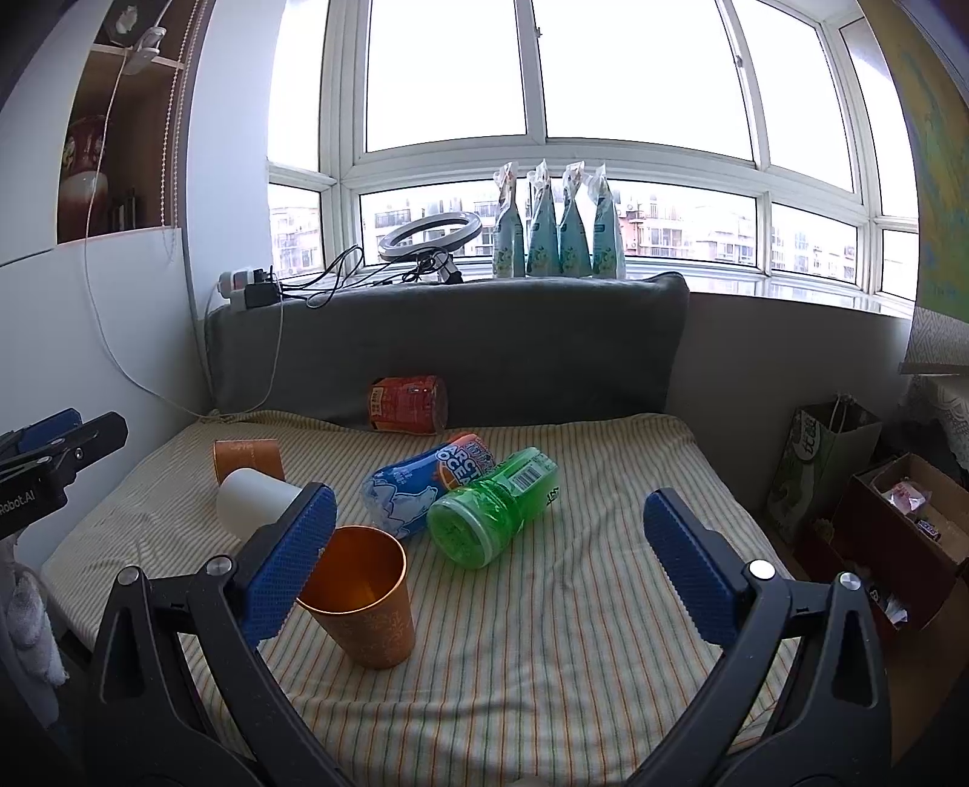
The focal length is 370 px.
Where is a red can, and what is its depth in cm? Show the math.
Position in the image: (412, 405)
Endpoints: (408, 377), (408, 433)
Size in the image = 433 − 377 = 56 px
True size ≈ 7.5 cm
Distance from the camera = focal length × true size ÷ size in the image = 370 × 7.5 ÷ 56 = 49.6 cm
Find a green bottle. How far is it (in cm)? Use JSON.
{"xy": [472, 523], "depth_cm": 25.8}
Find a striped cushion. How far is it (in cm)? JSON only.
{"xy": [553, 662], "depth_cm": 18.9}
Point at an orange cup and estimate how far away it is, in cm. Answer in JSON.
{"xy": [355, 591], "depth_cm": 22.0}
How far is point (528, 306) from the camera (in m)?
0.505
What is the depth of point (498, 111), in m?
1.052
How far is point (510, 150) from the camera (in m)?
1.082
